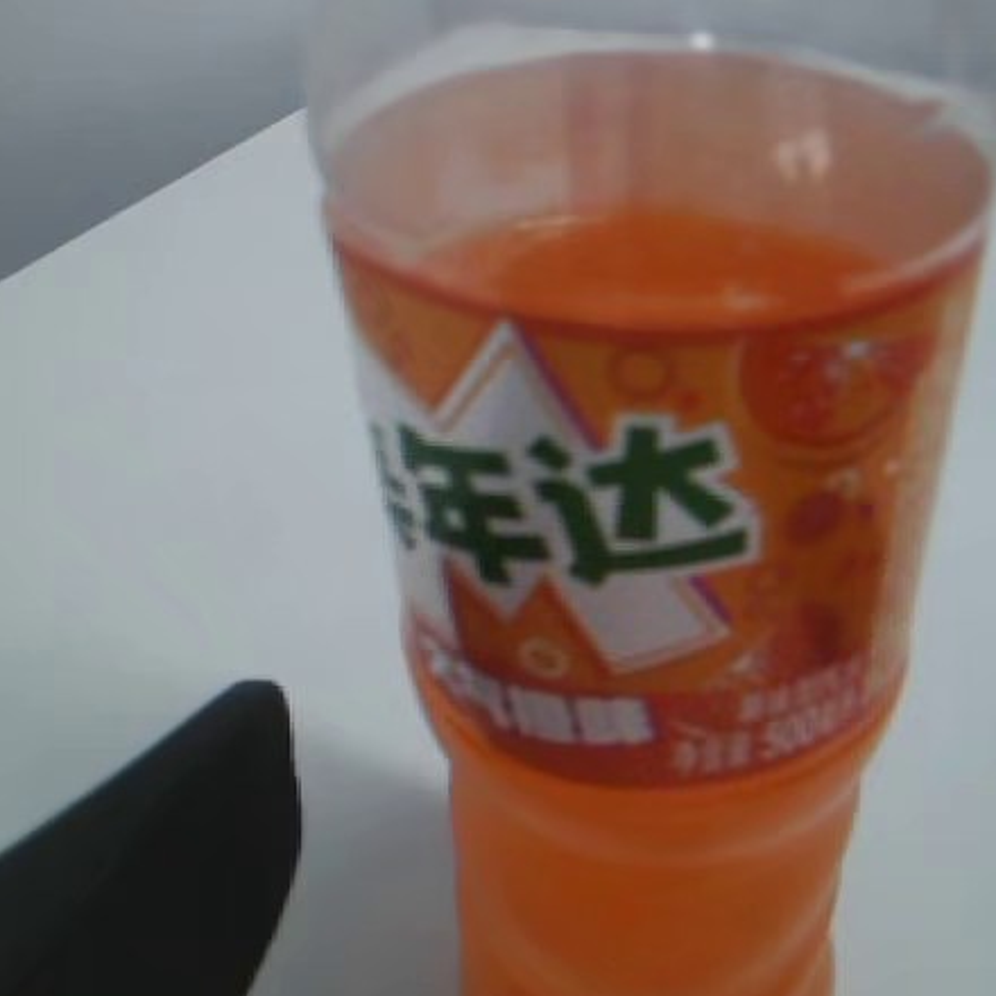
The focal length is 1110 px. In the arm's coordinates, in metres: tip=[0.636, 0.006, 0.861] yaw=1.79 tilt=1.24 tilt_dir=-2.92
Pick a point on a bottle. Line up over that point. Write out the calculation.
Bottle: pixel (576, 410)
Where the gripper would land: (659, 760)
Error right in the picture ≈ -0.007 m
Error up in the picture ≈ -0.004 m
Picture right, in the arm's axes = (cos(yaw), sin(yaw)) = (cos(1.79), sin(1.79)) = (-0.217, 0.976)
Picture up, in the arm's axes = (-sin(yaw), cos(yaw)) = (-0.976, -0.217)
Move = error right * picture right + error up * picture up = -0.007 * (-0.217, 0.976) + (-0.004) * (-0.976, -0.217) = (0.005, -0.006) m
New position = tip + move = (0.636, 0.006) + (0.005, -0.006) = (0.641, 0.000) m
Distance to move = sqrt(0.005^2 + (-0.006)^2) = 0.008 m
Lined up before the move (within 0.02 m)? 0.008 < 0.02, so yes
